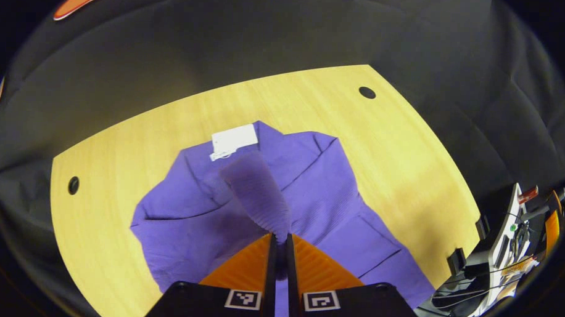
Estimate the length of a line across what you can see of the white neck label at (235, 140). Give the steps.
True size ~ 9.2 cm
Opposite edges: (213, 147), (256, 135)
Size in pixels = sqrt((256 - 213)**2 + (147 - 135)**2) = 45 px
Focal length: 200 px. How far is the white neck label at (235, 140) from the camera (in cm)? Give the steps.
Depth = focal length * true size / size in pixels = 200 * 9.2 / 45 = 40.9 cm
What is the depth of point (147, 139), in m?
0.38
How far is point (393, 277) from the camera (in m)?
0.27
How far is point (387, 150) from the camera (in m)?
0.41
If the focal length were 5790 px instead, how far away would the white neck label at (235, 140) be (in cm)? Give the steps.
Depth = focal length * true size / size in pixels = 5790 * 9.2 / 45 = 1183.7 cm
